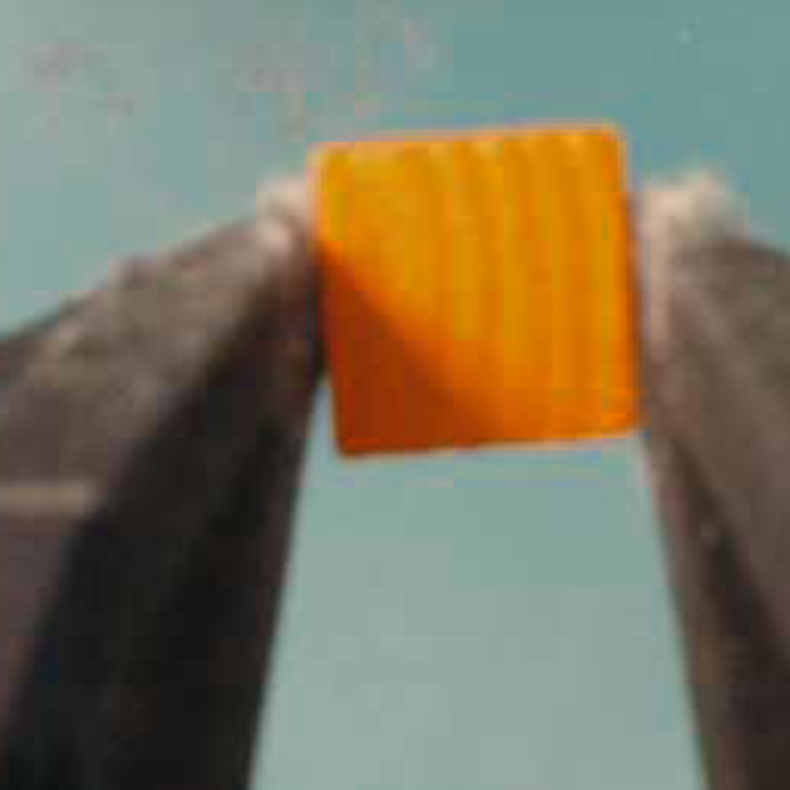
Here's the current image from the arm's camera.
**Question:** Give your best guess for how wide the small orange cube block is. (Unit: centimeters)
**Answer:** 2.3

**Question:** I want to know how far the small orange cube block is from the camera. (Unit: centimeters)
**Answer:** 15.0

